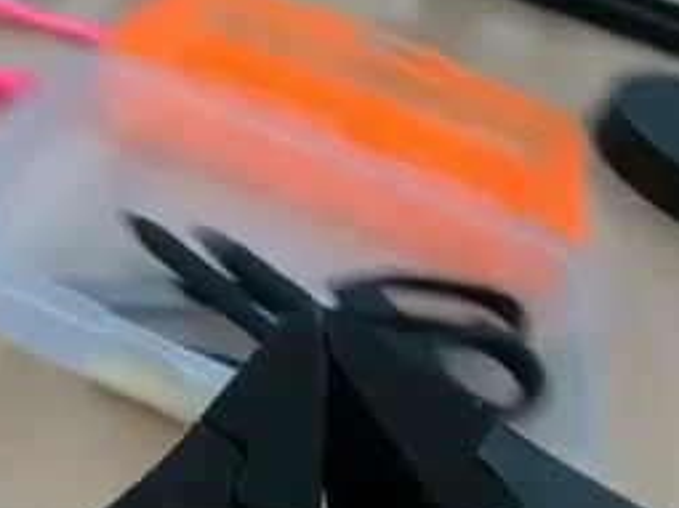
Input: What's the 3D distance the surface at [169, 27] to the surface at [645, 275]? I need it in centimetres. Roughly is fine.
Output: My estimate is 26 centimetres.
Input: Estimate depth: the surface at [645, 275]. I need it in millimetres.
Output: It's 421 millimetres away.
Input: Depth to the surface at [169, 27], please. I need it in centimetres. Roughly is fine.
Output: That's 43 centimetres.
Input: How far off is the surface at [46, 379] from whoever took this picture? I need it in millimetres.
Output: I'd say 254 millimetres.
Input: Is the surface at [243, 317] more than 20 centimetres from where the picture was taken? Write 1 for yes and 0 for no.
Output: 1
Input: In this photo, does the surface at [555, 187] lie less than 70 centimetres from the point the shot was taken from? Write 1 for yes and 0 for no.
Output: 1
